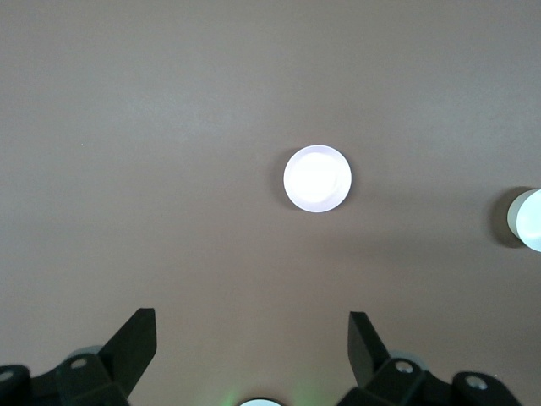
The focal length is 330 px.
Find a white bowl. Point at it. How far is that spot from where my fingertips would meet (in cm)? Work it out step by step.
Where the fingertips would meet: pixel (252, 330), depth ~ 16.4 cm
White bowl: pixel (528, 219), depth ~ 56.8 cm
Forward = object depth - fingertip depth = 56.8 - 16.4 = 40.4 cm
Right of the fingertips ~ 45.8 cm
Down from the fingertips ~ -4.0 cm
Straight-line distance = sqrt(forward**2 + right**2 + down**2) = sqrt(40.4**2 + 45.8**2 + (-4.0)**2) = 61.2 cm
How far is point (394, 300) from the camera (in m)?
0.656
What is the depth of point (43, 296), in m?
0.704
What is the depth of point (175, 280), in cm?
67.9
